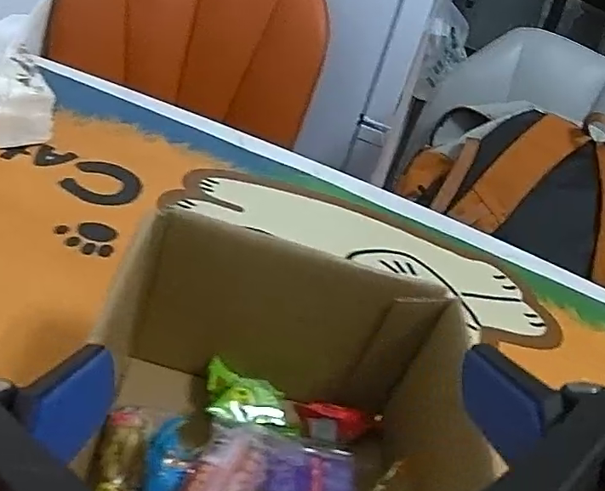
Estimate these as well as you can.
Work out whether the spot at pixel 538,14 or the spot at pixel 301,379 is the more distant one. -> the spot at pixel 538,14
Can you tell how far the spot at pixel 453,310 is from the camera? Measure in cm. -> 30.1 cm
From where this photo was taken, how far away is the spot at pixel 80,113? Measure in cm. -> 57.8 cm
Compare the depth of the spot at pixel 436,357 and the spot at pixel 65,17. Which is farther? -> the spot at pixel 65,17
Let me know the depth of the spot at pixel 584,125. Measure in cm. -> 88.1 cm
